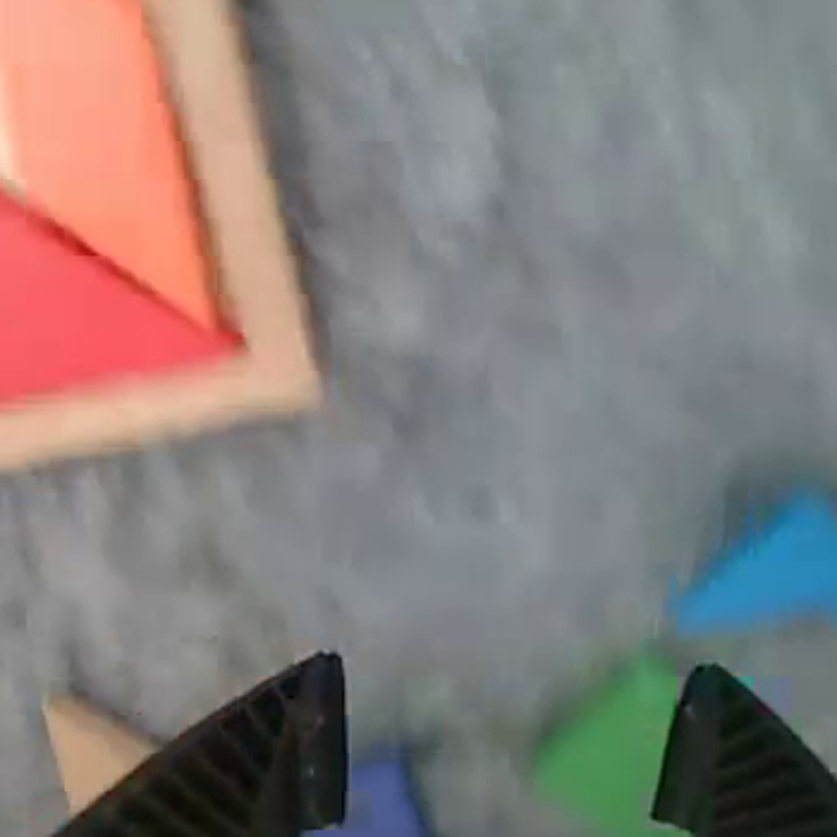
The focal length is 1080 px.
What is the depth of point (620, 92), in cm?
17.1
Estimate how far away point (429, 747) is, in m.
0.227
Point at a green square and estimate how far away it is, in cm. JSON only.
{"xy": [596, 764], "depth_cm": 21.7}
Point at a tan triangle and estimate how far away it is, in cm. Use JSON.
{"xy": [99, 749], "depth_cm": 22.4}
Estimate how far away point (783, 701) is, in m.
0.221
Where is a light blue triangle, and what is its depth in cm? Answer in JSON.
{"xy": [804, 570], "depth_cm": 20.0}
